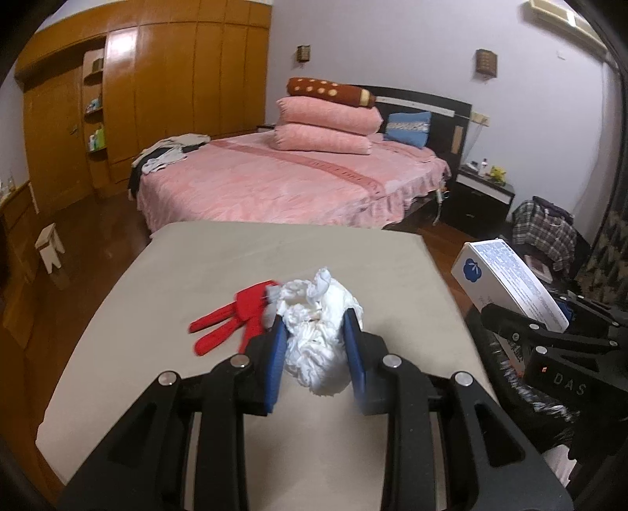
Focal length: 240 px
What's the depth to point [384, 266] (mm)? about 412 millimeters
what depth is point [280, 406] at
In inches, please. about 8.2 inches
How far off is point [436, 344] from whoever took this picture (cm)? about 27.8 centimeters
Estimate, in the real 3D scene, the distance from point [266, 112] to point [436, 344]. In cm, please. about 379.8 centimeters
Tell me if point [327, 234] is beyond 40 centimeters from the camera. yes
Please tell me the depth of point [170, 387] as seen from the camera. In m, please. about 0.061 meters
